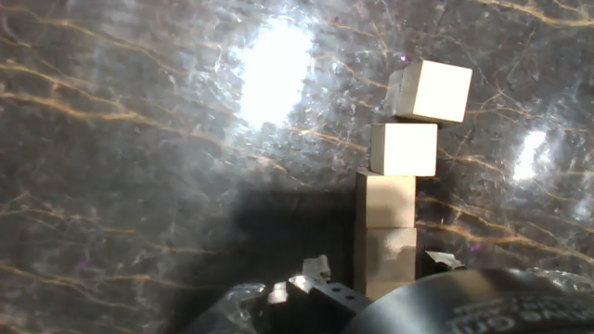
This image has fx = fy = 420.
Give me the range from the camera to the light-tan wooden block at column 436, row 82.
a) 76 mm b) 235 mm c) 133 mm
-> b
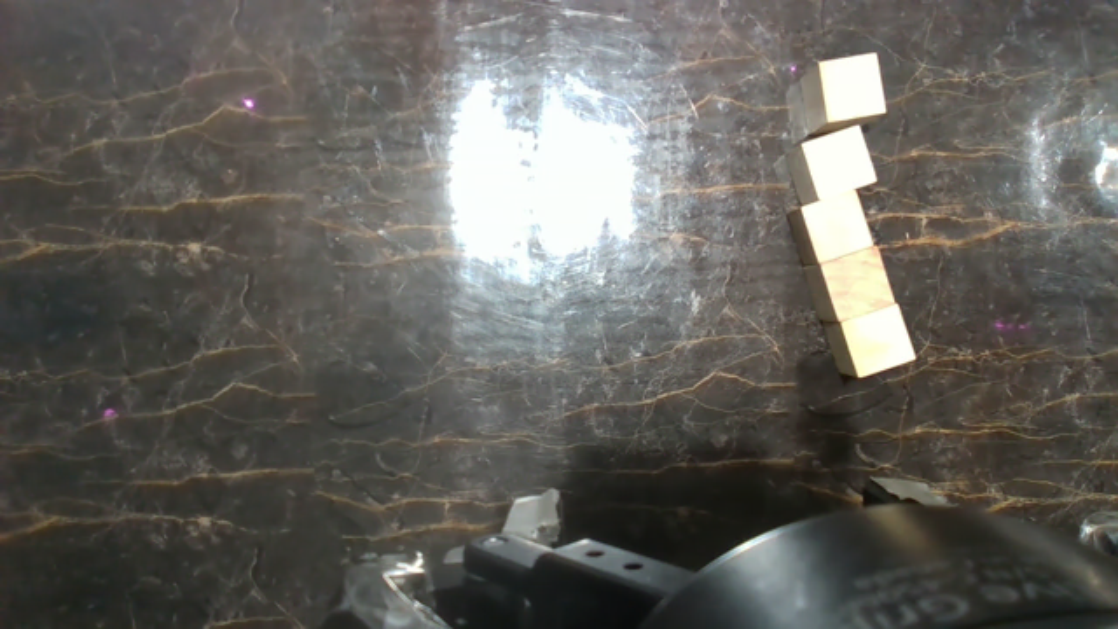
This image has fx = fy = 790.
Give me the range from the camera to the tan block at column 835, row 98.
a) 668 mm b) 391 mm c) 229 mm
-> b
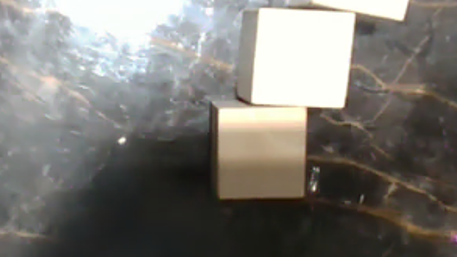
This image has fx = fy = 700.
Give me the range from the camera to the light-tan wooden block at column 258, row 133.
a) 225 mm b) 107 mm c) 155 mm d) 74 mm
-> a
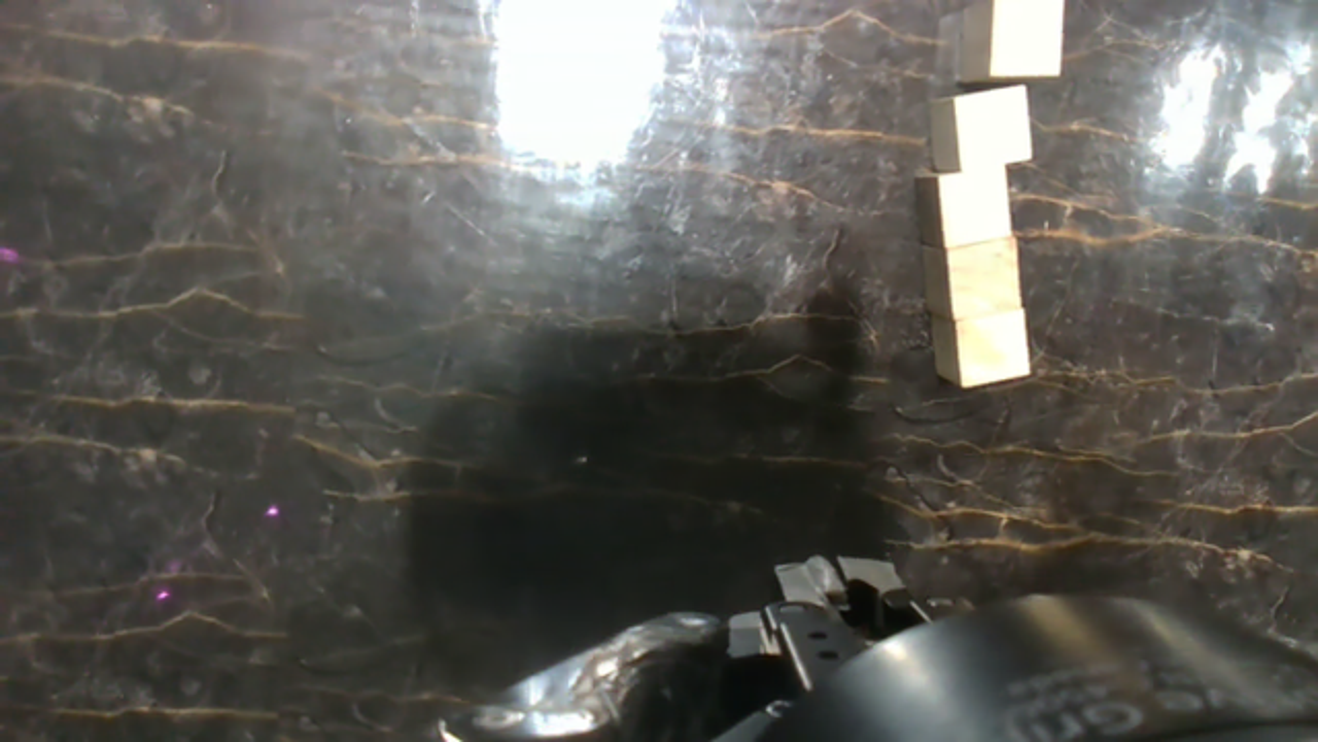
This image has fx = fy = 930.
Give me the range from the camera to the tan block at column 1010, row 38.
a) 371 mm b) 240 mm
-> a
